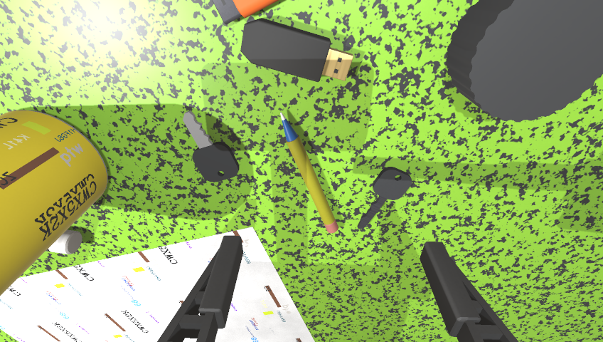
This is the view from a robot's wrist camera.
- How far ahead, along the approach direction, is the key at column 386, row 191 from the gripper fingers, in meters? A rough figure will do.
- approximately 0.06 meters
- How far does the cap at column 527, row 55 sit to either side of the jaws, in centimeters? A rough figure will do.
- right: 7 centimeters
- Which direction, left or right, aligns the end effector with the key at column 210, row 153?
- left
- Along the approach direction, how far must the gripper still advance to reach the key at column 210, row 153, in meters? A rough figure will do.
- approximately 0.07 meters
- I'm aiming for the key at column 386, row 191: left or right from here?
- right
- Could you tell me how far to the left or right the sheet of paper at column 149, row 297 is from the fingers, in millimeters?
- left: 144 millimeters
